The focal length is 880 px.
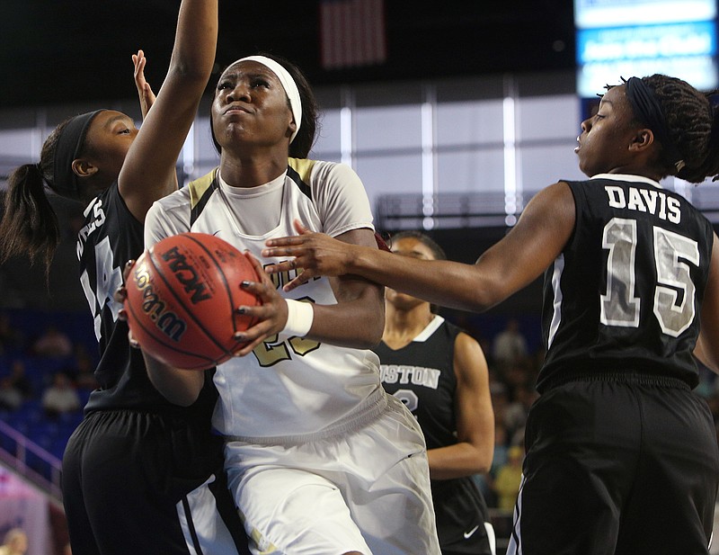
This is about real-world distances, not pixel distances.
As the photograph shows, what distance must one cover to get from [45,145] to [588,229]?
6.56 feet

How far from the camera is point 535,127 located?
1752cm

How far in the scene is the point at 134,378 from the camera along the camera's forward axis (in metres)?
2.88

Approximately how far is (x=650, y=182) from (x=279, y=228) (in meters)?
1.20

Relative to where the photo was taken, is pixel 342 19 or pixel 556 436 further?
pixel 342 19

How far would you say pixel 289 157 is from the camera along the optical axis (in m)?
3.15

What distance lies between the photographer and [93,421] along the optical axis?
2.94 meters

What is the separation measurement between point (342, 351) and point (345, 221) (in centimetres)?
42

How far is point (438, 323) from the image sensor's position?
14.4ft

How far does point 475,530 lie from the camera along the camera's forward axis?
13.5 feet

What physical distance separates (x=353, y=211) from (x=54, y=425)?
1152 cm

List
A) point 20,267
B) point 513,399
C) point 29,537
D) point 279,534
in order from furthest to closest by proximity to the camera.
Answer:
point 20,267 → point 513,399 → point 29,537 → point 279,534

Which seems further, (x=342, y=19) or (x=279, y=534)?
(x=342, y=19)

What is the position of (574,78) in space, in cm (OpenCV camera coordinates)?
(415, -383, 1694)

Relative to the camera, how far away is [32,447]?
10.9 meters

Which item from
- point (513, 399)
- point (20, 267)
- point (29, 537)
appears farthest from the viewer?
point (20, 267)

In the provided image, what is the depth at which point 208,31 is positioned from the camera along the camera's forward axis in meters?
2.72

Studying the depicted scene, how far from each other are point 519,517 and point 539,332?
13908 mm

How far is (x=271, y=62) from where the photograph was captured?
9.66ft

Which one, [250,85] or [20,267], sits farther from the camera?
[20,267]

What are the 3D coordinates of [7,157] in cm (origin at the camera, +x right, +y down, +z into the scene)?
(-692, -235, 1728)

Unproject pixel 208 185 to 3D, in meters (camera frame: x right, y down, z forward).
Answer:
(-0.50, -0.31, 2.94)

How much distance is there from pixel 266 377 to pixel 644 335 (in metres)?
1.16
